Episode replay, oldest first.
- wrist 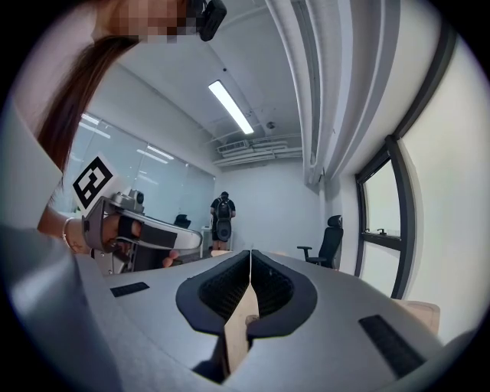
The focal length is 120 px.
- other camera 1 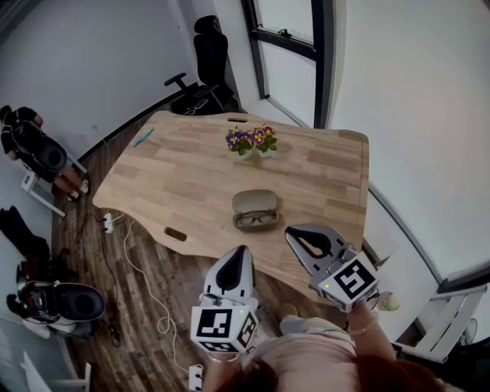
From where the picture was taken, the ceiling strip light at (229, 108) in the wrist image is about 5.4 ft away.
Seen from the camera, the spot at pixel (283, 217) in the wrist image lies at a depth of 8.9 ft.
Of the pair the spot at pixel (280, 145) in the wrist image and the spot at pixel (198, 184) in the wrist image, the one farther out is the spot at pixel (198, 184) in the wrist image.
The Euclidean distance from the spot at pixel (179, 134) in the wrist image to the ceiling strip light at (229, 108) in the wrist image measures 5.3 ft.
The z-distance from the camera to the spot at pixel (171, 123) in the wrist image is 7.3 ft.
